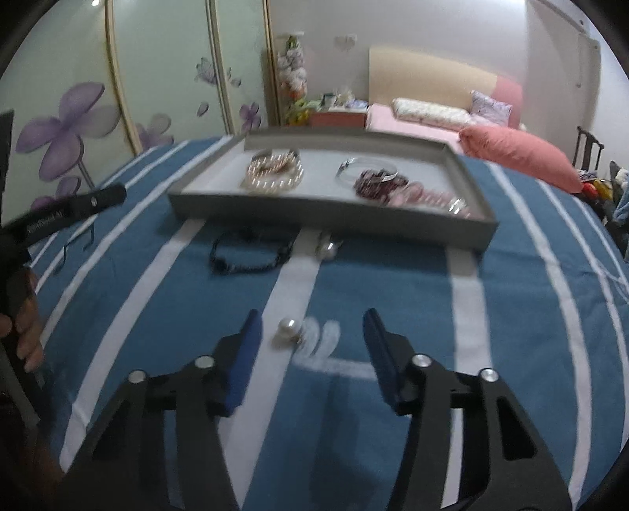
Need the farther of the point at (110, 272) and the point at (205, 109) from the camera. point at (205, 109)
I'd like the distance from the camera to the point at (357, 236). (in cm) Leave out the unit. 20.3
I want to know how far the point at (260, 97) is from the camera. (in cm) Leave out the unit. 168.3
How far back from the lens is the point at (182, 91) (cm)? Leave out the unit. 93.1
Compare the point at (368, 68) with the point at (515, 236): which one is closer to the camera? point at (515, 236)
Give me the direct distance from the point at (368, 68) to the point at (357, 236). (in cm) Leave out the unit. 210.8
